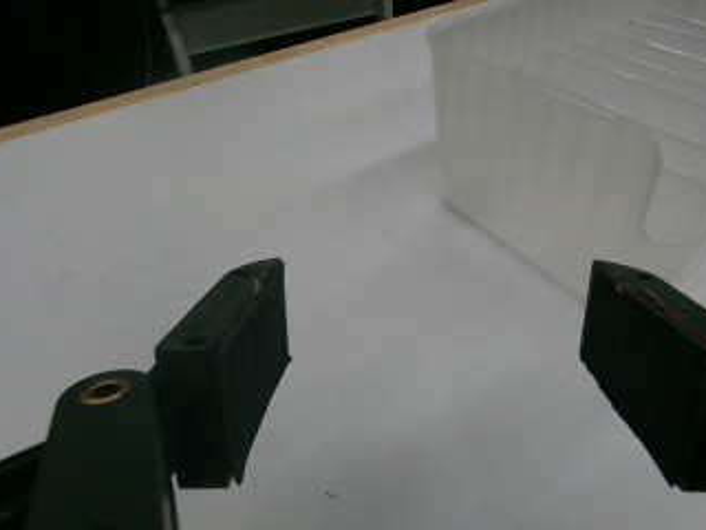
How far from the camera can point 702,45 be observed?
11.44 inches

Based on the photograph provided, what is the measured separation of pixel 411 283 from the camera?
0.234 metres

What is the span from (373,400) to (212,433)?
126 mm

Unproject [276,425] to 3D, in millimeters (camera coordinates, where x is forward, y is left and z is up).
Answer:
(189, 29, -62)

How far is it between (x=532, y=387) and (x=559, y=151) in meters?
0.094

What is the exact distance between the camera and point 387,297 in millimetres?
229

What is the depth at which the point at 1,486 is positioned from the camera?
0.210 feet

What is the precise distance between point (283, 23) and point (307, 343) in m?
1.694

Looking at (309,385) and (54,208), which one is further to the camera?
(54,208)

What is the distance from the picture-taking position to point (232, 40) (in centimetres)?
160.7

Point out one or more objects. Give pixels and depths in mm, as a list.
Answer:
- container (585, 133): 167 mm

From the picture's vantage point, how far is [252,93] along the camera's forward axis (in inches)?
15.62

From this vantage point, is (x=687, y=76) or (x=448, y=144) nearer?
(x=448, y=144)

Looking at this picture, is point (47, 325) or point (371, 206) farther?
point (371, 206)

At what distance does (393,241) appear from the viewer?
25.7 centimetres

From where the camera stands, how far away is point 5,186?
0.326 meters

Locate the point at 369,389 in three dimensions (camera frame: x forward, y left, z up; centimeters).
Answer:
(19.6, -0.7, -5.1)

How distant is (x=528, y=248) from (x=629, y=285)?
14.9cm
